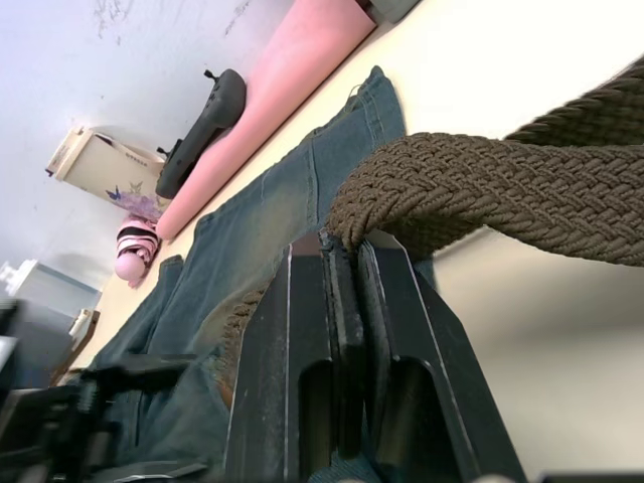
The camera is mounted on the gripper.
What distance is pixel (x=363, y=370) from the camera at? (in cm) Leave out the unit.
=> 6.3
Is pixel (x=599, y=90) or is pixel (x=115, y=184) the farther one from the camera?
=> pixel (x=115, y=184)
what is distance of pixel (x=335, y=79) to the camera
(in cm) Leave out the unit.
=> 44.0
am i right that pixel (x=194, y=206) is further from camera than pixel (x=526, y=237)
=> Yes.
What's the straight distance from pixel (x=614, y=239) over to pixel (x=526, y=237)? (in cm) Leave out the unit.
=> 1.7
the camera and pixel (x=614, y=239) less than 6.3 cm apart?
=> No.
